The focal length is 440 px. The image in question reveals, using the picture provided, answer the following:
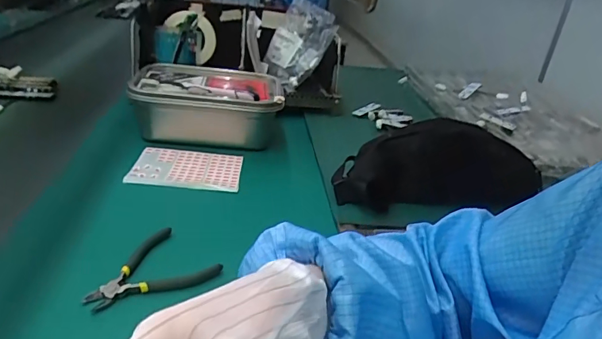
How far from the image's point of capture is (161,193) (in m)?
0.607

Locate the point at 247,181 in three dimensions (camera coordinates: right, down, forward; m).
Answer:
(-0.083, 0.018, 0.680)

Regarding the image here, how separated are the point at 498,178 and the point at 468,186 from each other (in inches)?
1.76

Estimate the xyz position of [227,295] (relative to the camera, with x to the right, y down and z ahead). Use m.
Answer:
(-0.035, 0.059, 0.206)

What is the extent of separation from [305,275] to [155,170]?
0.453m

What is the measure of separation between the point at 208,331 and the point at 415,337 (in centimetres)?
19.3

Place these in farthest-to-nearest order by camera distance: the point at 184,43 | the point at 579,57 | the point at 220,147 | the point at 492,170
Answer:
1. the point at 579,57
2. the point at 184,43
3. the point at 220,147
4. the point at 492,170

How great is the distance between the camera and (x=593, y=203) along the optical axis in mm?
268

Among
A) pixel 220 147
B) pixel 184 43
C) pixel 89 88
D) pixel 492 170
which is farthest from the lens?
pixel 89 88

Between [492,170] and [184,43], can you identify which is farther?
[184,43]

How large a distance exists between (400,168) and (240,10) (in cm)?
65.9

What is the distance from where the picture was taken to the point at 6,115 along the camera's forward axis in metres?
0.751

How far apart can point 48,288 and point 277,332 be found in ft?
2.348

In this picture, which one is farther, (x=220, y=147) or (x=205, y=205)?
(x=220, y=147)

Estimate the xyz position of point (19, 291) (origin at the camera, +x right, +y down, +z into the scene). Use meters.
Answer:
(-0.475, 0.205, 0.742)

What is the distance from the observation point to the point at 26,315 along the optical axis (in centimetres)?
74.8

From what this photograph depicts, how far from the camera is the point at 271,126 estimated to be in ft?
2.516

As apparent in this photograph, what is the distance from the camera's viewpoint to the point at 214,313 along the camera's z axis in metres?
0.197

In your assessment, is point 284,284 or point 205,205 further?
point 205,205

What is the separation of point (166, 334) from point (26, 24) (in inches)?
41.28

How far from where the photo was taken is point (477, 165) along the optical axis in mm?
604

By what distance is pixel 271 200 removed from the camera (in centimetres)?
71.3

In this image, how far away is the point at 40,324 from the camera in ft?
2.484
